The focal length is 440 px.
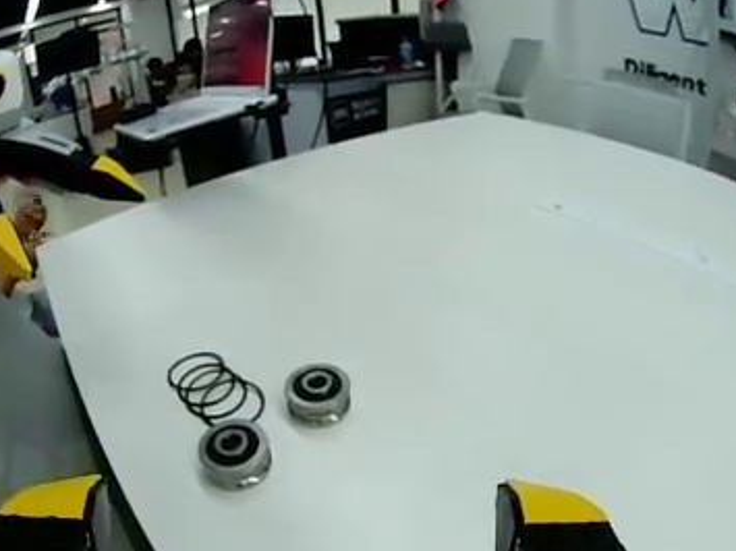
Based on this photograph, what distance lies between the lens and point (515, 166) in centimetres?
74.2

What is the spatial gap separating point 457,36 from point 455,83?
295 millimetres

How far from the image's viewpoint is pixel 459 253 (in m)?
0.460

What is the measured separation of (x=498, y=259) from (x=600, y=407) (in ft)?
0.690

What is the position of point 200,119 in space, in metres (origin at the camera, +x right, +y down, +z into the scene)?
(-0.283, -0.272, 0.682)

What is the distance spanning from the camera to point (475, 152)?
825 millimetres

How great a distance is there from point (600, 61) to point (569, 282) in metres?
2.226

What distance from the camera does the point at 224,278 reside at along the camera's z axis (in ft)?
1.381

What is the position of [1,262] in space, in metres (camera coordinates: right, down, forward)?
(-0.201, -0.007, 0.180)

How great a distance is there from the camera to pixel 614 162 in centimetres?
80.6

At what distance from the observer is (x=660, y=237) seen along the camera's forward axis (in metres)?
0.499

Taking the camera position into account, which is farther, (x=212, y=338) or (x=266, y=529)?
(x=212, y=338)

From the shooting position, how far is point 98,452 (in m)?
0.260

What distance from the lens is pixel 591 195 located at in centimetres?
62.2

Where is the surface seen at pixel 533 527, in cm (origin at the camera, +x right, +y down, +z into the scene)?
(5.3, 7.6, 11.1)

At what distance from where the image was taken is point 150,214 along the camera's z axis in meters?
0.587

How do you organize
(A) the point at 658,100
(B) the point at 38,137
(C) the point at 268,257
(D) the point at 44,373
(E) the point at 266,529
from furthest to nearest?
(A) the point at 658,100
(C) the point at 268,257
(D) the point at 44,373
(B) the point at 38,137
(E) the point at 266,529

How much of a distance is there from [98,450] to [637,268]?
549mm

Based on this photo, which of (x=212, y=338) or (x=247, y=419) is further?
(x=212, y=338)

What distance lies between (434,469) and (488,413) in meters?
0.058

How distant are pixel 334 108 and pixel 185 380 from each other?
209.4 cm

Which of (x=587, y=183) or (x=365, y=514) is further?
(x=587, y=183)

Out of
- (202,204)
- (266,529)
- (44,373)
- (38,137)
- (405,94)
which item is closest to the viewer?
(266,529)
